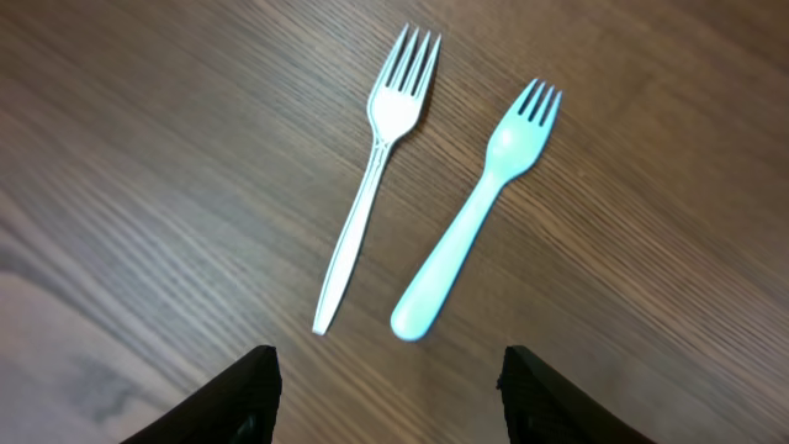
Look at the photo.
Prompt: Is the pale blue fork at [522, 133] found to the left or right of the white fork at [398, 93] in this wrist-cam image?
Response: right

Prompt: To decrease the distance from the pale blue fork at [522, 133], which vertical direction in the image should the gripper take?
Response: up

